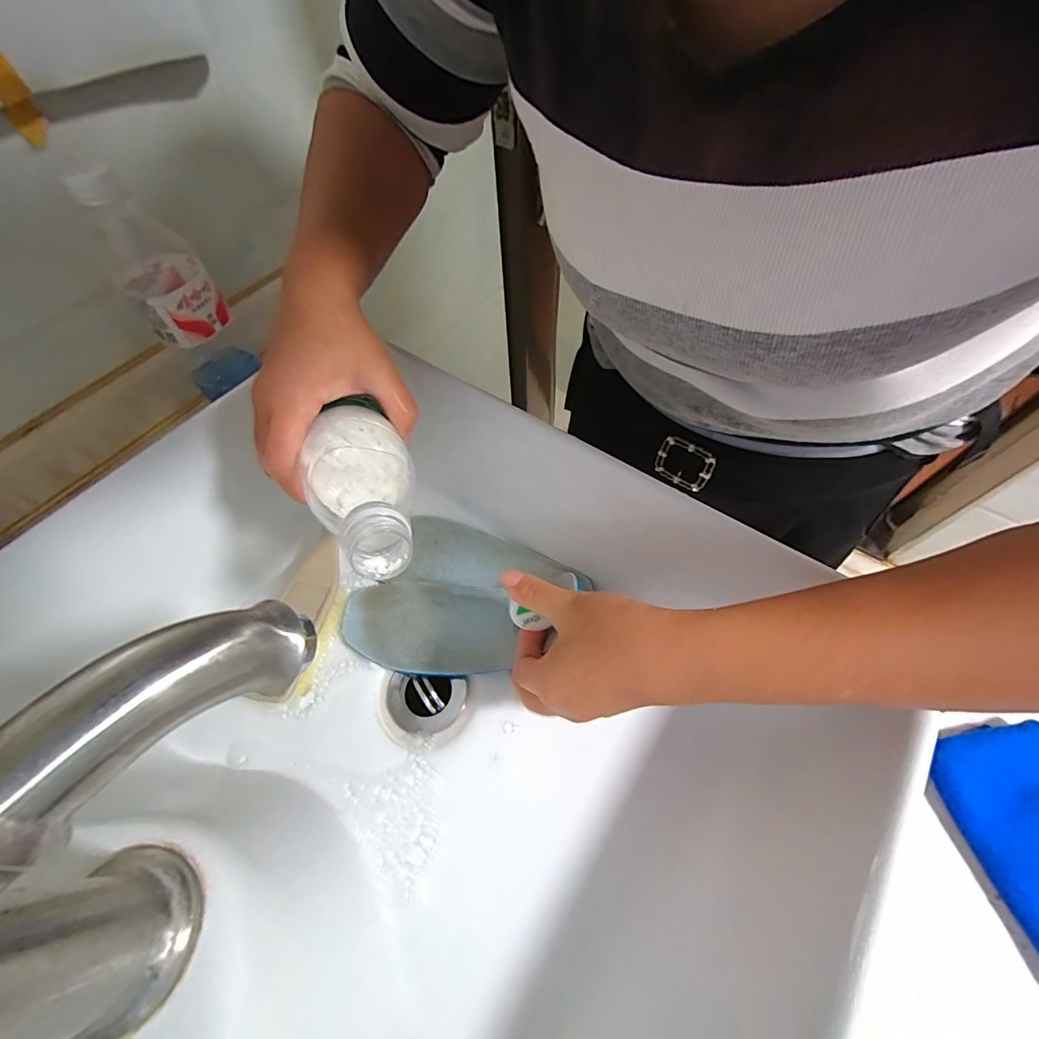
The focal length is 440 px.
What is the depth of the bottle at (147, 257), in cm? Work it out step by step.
Endpoints: (82, 172), (210, 341)
Real size ~ 18.2 cm
Size in pixels = sqrt((210 - 82)**2 + (341 - 172)**2) = 212 px
Distance from the camera = focal length * real size / size in pixels = 440 * 18.2 / 212 = 37.8 cm
